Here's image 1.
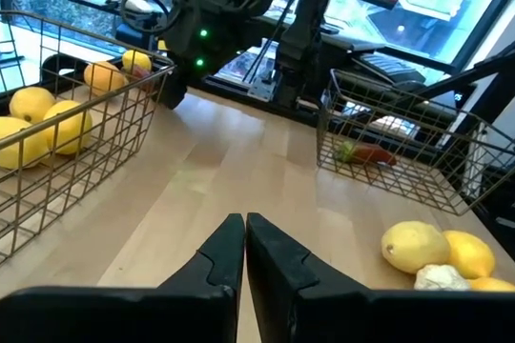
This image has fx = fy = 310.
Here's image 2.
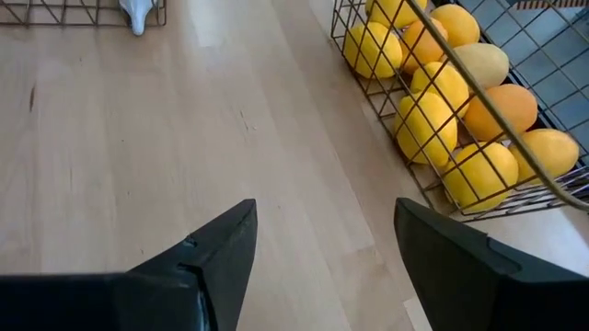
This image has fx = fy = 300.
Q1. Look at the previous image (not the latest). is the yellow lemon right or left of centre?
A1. Right.

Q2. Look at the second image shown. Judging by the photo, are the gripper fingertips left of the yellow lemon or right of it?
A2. Left.

